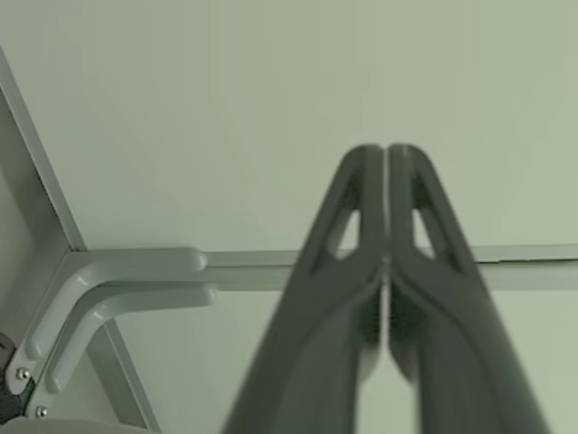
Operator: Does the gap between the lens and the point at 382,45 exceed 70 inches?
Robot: No
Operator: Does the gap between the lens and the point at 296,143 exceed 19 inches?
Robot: Yes
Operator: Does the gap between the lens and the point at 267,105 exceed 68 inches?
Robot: No
